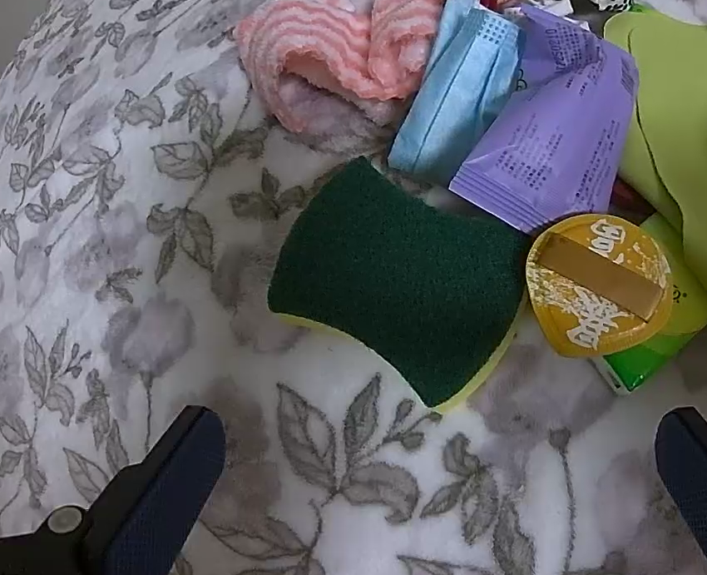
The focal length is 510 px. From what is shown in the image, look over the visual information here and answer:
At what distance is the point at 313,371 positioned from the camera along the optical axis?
221 mm

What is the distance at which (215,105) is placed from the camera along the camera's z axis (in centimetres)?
29.7

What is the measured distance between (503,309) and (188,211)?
0.19 meters

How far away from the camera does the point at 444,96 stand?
0.19 m

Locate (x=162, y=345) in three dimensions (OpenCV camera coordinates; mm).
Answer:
(-101, 31, 255)

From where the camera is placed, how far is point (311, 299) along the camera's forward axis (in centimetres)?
19.7

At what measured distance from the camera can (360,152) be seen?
9.71 inches

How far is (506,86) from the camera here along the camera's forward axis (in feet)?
0.61

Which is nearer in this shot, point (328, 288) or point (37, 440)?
point (328, 288)

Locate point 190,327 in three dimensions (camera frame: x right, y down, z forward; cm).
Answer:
(-8.4, 2.1, 25.2)

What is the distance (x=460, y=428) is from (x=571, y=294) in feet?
0.24

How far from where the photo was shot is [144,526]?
7.8 centimetres

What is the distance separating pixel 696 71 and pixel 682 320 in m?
0.12

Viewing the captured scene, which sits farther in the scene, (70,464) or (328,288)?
(70,464)

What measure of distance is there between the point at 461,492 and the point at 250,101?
23.7cm

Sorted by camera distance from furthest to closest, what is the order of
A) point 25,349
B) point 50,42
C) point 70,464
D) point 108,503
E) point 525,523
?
point 50,42 → point 25,349 → point 70,464 → point 525,523 → point 108,503

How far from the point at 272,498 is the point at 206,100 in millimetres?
233

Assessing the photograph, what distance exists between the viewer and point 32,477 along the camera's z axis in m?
0.27

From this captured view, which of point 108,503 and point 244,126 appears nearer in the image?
point 108,503

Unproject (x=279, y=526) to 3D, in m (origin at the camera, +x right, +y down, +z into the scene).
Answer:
(-0.035, 0.104, 0.206)

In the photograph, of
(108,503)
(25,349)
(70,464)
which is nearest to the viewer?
(108,503)

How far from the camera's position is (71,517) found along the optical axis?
0.07 metres

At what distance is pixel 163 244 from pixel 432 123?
167mm
